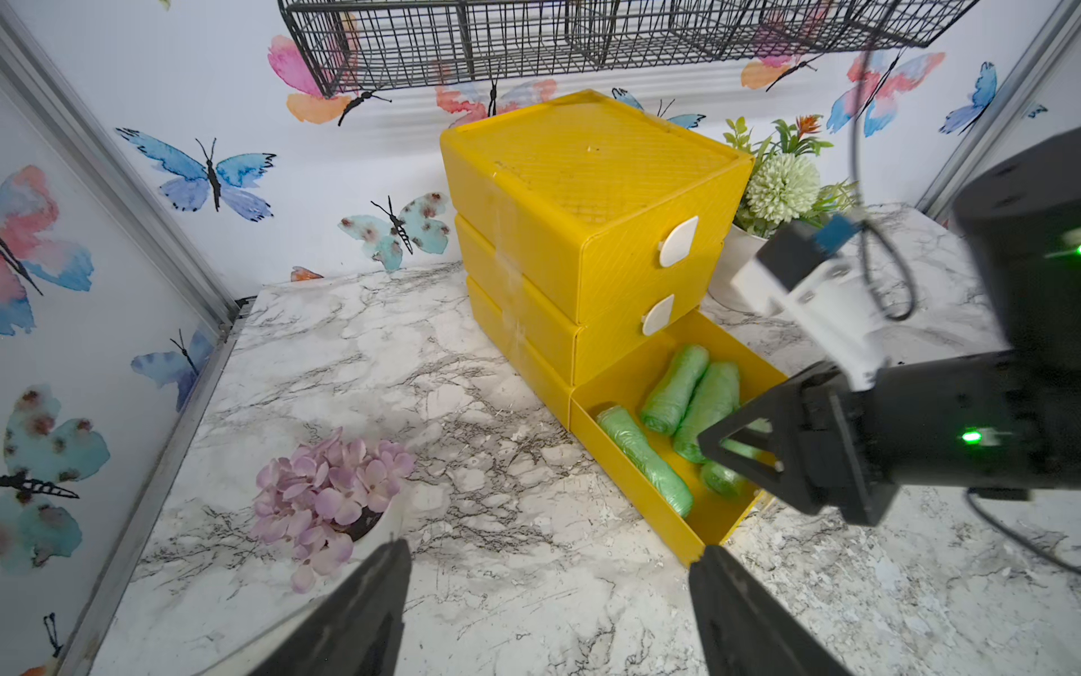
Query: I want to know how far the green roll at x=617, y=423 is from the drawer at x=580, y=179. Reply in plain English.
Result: Estimated: 20.1 cm.
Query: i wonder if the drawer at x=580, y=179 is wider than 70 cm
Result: Nope
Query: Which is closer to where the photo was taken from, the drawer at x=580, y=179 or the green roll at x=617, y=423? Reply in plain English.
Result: The drawer is the nearer one.
